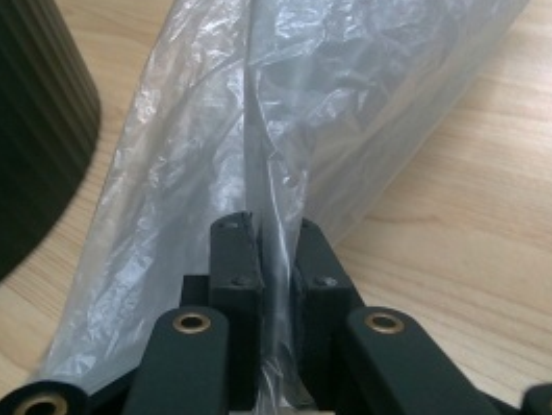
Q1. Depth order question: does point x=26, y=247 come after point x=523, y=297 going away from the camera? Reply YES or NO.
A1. YES

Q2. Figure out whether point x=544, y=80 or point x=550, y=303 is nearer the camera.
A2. Looks like point x=550, y=303.

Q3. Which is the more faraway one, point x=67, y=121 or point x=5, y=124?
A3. Point x=67, y=121 sits farther back.

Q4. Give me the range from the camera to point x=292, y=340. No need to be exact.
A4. Approximately 0.08 metres.

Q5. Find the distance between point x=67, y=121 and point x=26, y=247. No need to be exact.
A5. Looks like 0.05 metres.

